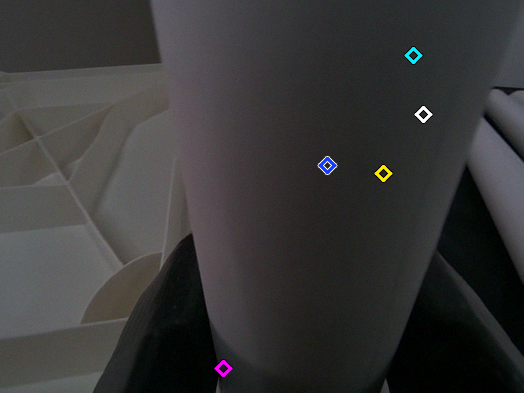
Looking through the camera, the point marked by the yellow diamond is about 0.045 m away.
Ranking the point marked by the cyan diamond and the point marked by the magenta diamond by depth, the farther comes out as the point marked by the magenta diamond.
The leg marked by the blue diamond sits 0.044 m from the camera.
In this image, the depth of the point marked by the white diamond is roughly 0.043 m.
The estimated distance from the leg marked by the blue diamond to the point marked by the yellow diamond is 0.008 m.
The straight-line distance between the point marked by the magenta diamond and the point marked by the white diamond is 0.056 m.
